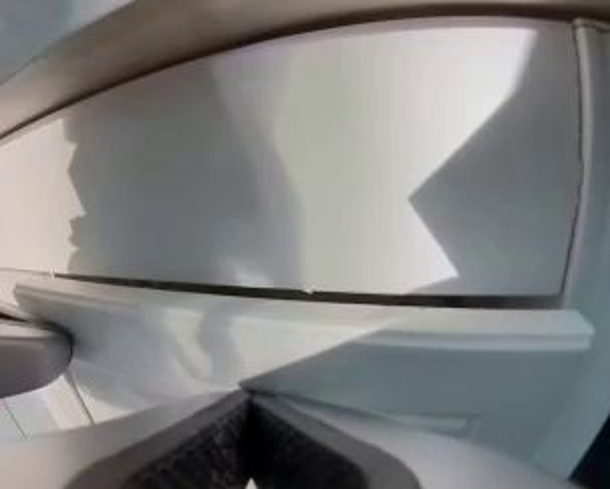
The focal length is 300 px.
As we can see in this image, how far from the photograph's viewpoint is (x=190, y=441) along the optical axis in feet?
0.236

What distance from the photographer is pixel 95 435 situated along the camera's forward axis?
6.4cm

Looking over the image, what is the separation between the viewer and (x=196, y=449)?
2.91 inches

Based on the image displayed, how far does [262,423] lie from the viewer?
9.6 centimetres

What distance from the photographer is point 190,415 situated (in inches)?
3.34

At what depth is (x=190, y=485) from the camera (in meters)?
0.069

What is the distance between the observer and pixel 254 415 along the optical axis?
97mm
